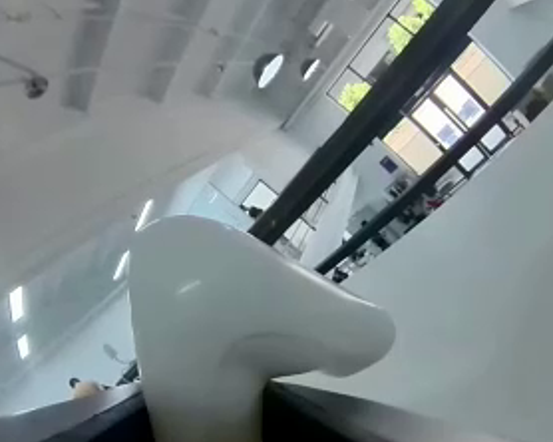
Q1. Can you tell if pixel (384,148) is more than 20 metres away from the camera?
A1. No

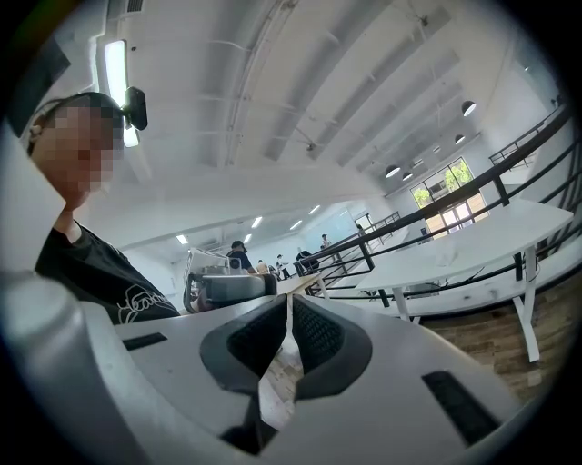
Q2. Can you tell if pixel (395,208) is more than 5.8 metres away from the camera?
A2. Yes

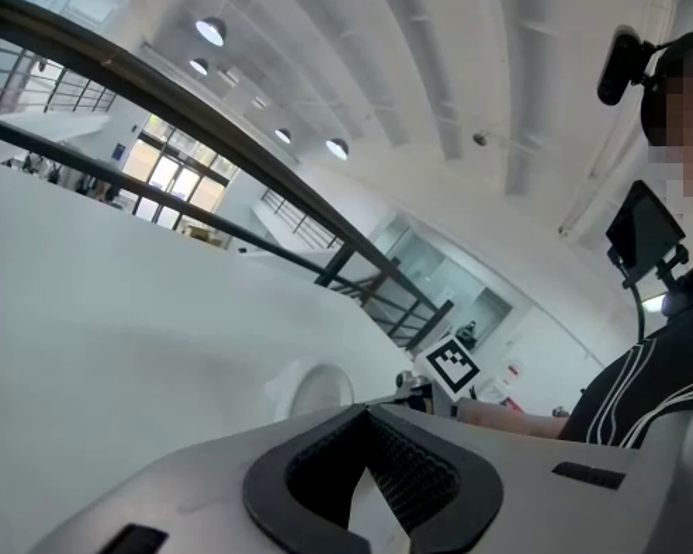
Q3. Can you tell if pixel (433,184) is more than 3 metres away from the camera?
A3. Yes

